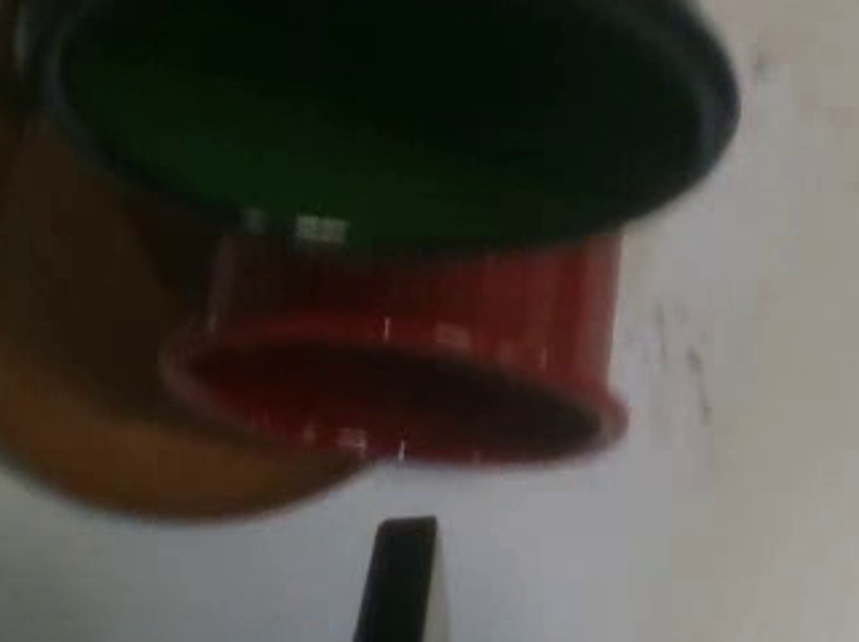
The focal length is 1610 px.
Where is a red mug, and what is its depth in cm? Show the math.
Location: (421, 325)
Edges: (167, 350), (608, 350)
Span in the image = 608 − 167 = 441 px
Real span ≈ 8.6 cm
Distance from the camera = focal length × real span ÷ span in the image = 1610 × 8.6 ÷ 441 = 31.4 cm
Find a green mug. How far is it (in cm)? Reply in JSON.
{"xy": [343, 57], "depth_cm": 23.7}
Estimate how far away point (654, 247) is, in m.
0.421
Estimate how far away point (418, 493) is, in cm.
40.3
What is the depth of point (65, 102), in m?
0.201
